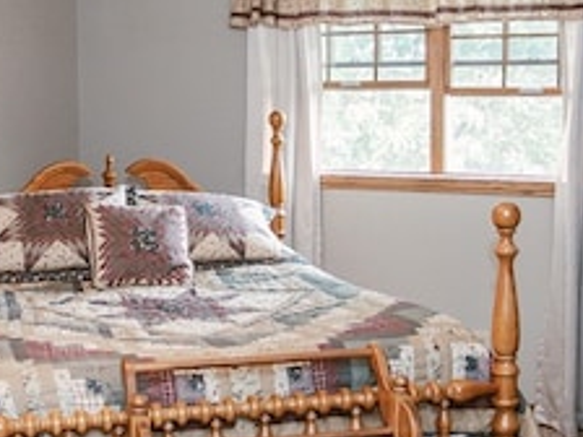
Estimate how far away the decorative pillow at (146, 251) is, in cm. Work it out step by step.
Opposite edges: (89, 246), (189, 246)
Actual span: about 36.3 cm
Apparent span = 189 - 89 = 100 px
Focal length: about 1150 px
Distance from the camera = focal length * actual span / apparent span = 1150 * 36.3 / 100 = 417.4 cm
